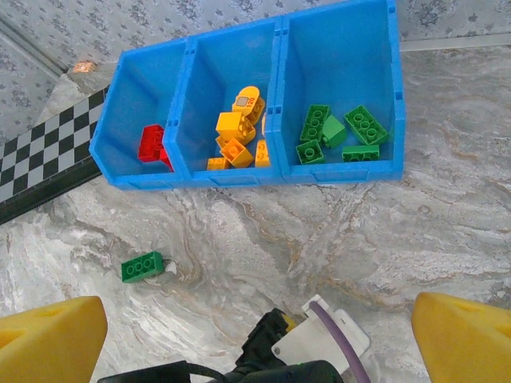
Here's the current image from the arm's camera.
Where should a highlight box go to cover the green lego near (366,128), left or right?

Right

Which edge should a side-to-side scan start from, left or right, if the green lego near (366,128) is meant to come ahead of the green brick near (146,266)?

Right

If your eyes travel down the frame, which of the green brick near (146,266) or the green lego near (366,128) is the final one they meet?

The green brick

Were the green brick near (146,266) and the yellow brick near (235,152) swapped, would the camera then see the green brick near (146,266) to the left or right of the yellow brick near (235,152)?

Right

